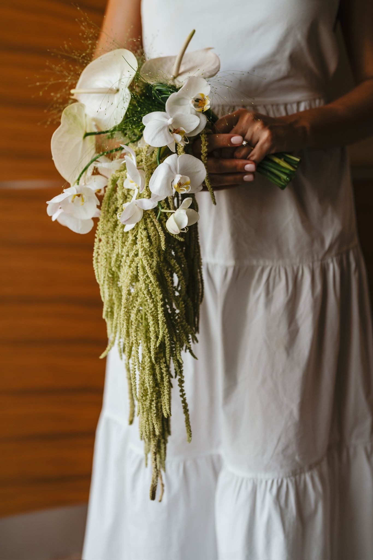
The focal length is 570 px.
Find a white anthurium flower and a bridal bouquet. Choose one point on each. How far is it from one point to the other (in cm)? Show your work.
White anthurium flower: pixel (73, 143), depth: about 73.7 cm
Bridal bouquet: pixel (144, 213), depth: about 67.0 cm
Difference in the image plane: about 13.8 cm
Depth difference = 73.7 - 67.0 = 6.7 cm
Distance = sqrt(difference in the image plane^2 + depth difference^2) = sqrt(13.8^2 + 6.7^2) = 15.3 cm
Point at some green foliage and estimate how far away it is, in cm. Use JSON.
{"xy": [149, 308], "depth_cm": 66.7}
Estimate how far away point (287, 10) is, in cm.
77.7
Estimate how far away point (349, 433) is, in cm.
92.8
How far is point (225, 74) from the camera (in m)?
0.811
